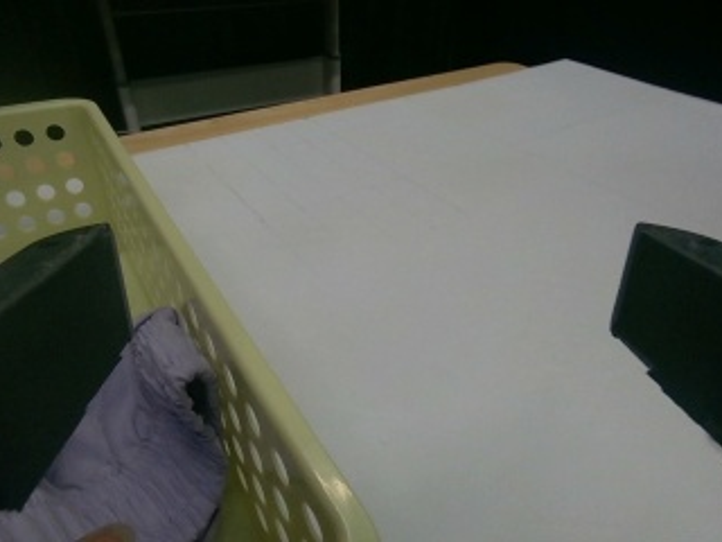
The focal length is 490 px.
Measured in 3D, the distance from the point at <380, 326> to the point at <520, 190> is 0.18 m.
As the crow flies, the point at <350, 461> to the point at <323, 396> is 0.03 m.
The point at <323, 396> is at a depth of 0.21 m.
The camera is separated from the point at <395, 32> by 1.75 m.
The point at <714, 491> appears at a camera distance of 0.18 m.
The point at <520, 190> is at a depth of 0.36 m.
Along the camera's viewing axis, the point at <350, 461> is 0.18 m out.
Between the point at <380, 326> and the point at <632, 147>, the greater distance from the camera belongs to the point at <632, 147>.
